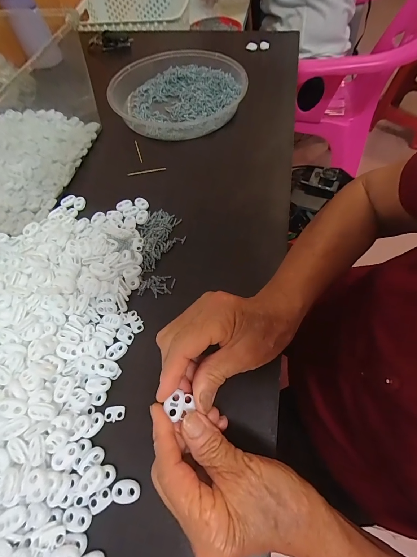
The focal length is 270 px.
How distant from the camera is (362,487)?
0.975 feet

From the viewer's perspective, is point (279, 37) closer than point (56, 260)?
No

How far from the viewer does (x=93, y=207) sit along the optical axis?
387 mm

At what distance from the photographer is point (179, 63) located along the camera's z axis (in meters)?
0.527

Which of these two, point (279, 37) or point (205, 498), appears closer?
point (205, 498)

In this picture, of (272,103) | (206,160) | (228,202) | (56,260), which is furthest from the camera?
(272,103)

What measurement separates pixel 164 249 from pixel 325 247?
7.20 inches

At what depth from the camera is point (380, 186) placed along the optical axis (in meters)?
0.272

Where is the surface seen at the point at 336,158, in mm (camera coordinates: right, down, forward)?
(742, -694, 1561)

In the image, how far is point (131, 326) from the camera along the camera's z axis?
0.288 meters

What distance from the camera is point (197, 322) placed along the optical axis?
19.4 cm

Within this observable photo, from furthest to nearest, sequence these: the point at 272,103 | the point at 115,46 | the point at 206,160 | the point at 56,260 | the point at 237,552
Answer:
1. the point at 115,46
2. the point at 272,103
3. the point at 206,160
4. the point at 56,260
5. the point at 237,552

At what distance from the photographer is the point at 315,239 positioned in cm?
27.1

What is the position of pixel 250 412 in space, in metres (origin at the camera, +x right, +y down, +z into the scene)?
(0.039, 0.124, 0.249)

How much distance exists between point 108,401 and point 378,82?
1.340 m

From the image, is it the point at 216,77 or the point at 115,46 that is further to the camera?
the point at 115,46

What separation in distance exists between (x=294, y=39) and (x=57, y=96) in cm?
51.3

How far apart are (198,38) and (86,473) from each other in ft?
2.743

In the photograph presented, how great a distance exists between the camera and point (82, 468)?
0.735 ft

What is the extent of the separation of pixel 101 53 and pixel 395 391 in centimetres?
85.2

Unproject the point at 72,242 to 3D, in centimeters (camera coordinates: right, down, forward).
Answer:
(-16.0, -4.2, 31.6)

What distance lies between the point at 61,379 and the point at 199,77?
54.5 cm

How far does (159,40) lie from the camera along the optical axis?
67.1cm
